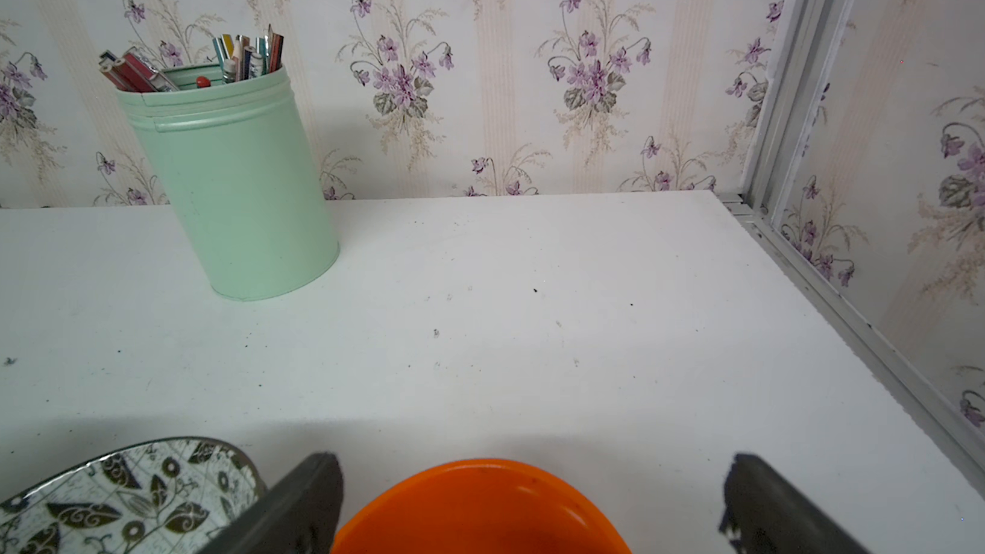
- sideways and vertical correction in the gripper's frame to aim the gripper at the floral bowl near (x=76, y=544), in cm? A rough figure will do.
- left: 17cm; down: 8cm
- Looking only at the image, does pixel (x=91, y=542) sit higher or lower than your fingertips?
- lower
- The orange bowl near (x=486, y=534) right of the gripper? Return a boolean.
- false
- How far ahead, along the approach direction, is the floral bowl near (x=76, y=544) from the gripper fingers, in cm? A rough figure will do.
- 3cm
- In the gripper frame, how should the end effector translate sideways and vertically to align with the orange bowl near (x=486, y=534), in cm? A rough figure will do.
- left: 2cm; down: 8cm
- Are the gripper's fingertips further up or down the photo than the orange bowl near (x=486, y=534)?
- up
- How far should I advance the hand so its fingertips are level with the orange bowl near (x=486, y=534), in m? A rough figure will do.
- 0.03m
